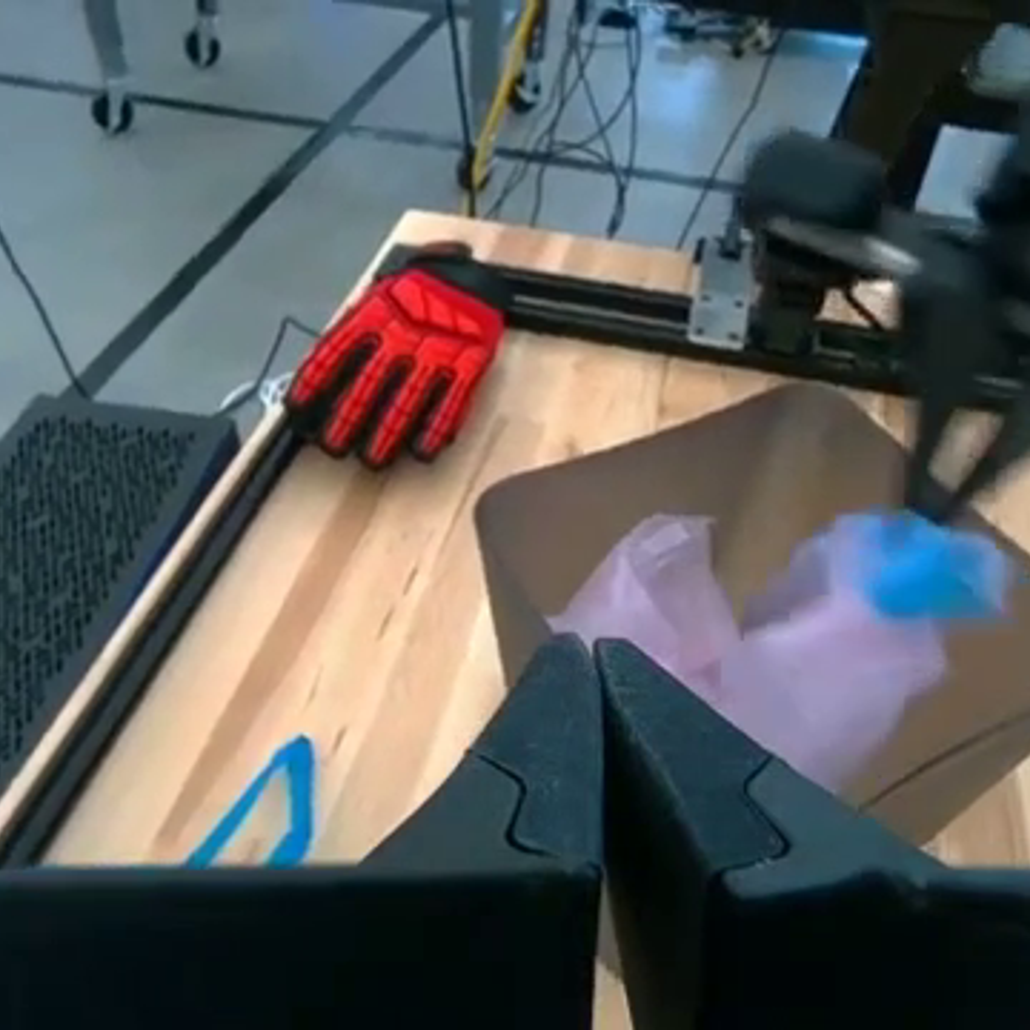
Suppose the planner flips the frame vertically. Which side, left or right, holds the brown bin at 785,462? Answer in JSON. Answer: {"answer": "right"}
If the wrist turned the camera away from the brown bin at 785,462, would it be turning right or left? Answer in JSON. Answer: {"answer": "left"}
